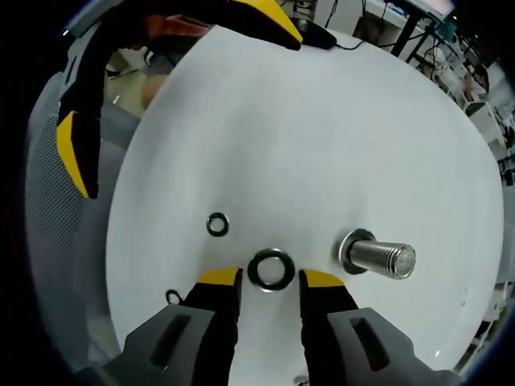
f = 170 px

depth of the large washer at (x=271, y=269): 12 cm
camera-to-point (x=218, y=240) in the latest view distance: 13 cm
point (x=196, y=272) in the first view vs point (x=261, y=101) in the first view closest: Point (x=196, y=272) in the first view
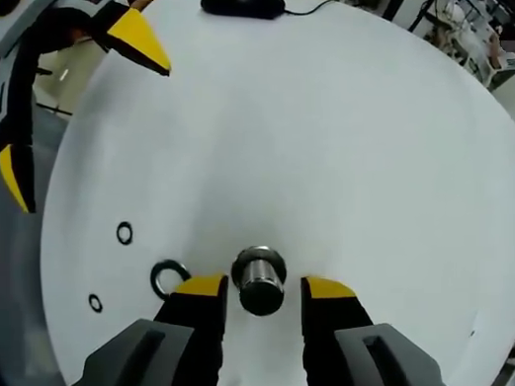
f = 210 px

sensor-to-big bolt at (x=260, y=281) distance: 8 cm
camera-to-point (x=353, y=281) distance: 14 cm
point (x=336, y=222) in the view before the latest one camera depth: 13 cm
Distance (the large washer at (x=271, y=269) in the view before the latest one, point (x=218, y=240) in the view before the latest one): 5 cm
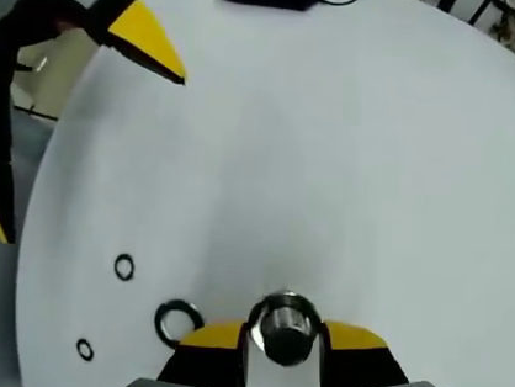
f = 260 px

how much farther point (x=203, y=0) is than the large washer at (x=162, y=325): 9 cm
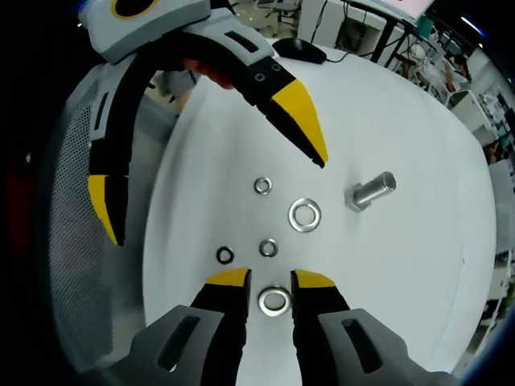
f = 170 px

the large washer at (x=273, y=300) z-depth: 16 cm
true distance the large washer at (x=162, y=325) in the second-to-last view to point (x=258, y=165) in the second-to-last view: 12 cm
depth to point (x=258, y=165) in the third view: 17 cm
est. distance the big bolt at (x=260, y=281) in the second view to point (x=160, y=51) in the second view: 12 cm
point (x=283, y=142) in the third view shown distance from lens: 18 cm
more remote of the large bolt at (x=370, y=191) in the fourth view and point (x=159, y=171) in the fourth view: Point (x=159, y=171) in the fourth view
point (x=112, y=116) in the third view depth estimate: 19 cm
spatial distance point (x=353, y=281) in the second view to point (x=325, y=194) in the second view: 7 cm
